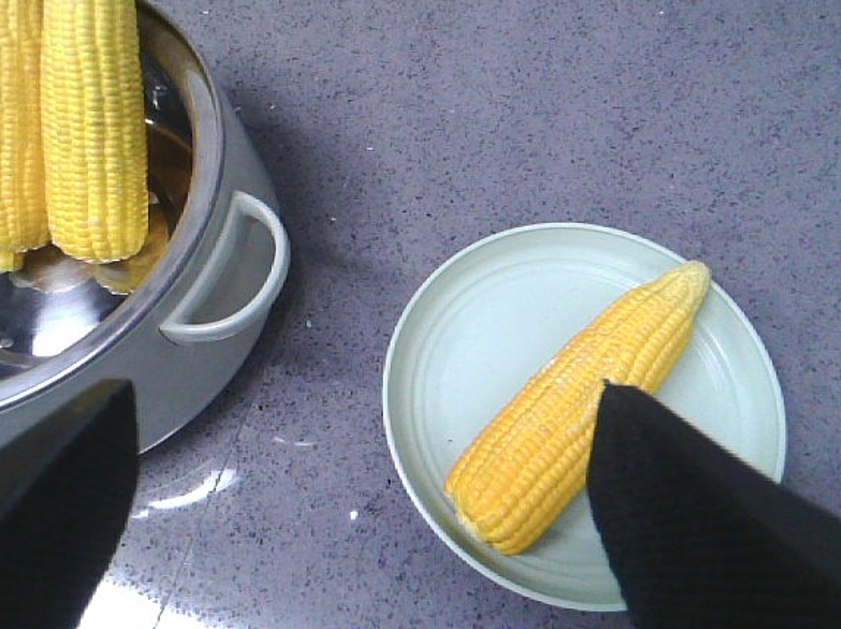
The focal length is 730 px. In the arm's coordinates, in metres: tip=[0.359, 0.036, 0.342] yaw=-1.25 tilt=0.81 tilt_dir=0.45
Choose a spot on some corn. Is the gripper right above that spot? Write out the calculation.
Corn: pixel (520, 474)
Spot straight below the gripper: (429, 543)
Error right in the image ~ 0.044 m
Error up in the image ~ 0.027 m
Image right, in the arm's axes = (cos(yaw), sin(yaw)) = (cos(-1.25), sin(-1.25)) = (0.315, -0.949)
Image up, in the arm's axes = (-sin(yaw), cos(yaw)) = (0.949, 0.315)
Move = error right * image right + error up * image up = 0.044 * (0.315, -0.949) + 0.027 * (0.949, 0.315) = (0.039, -0.033) m
New position = tip + move = (0.359, 0.036) + (0.039, -0.033) = (0.398, 0.003) m
Distance to move = sqrt(0.039**2 + (-0.033)**2) = 0.051 m
Lined up (within 0.02 m)? 0.051 >= 0.02, so no
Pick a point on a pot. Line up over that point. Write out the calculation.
Pot: pixel (0, 349)
Spot straight below the gripper: (429, 543)
Error right in the image ~ -0.233 m
Error up in the image ~ 0.097 m
Image right, in the arm's axes = (cos(yaw), sin(yaw)) = (cos(-1.25), sin(-1.25)) = (0.315, -0.949)
Image up, in the arm's axes = (-sin(yaw), cos(yaw)) = (0.949, 0.315)
Move = error right * image right + error up * image up = -0.233 * (0.315, -0.949) + 0.097 * (0.949, 0.315) = (0.019, 0.252) m
New position = tip + move = (0.359, 0.036) + (0.019, 0.252) = (0.378, 0.288) m
Distance to move = sqrt(0.019**2 + 0.252**2) = 0.253 m
Lined up before the move (within 0.02 m)? 0.253 >= 0.02, so no
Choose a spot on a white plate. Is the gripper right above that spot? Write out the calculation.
White plate: pixel (490, 317)
Spot straight below the gripper: (429, 543)
Error right in the image ~ 0.037 m
Error up in the image ~ 0.118 m
Image right, in the arm's axes = (cos(yaw), sin(yaw)) = (cos(-1.25), sin(-1.25)) = (0.315, -0.949)
Image up, in the arm's axes = (-sin(yaw), cos(yaw)) = (0.949, 0.315)
Move = error right * image right + error up * image up = 0.037 * (0.315, -0.949) + 0.118 * (0.949, 0.315) = (0.124, 0.002) m
New position = tip + move = (0.359, 0.036) + (0.124, 0.002) = (0.483, 0.038) m
Distance to move = sqrt(0.124**2 + 0.002**2) = 0.124 m
Lined up (within 0.02 m)? 0.124 >= 0.02, so no
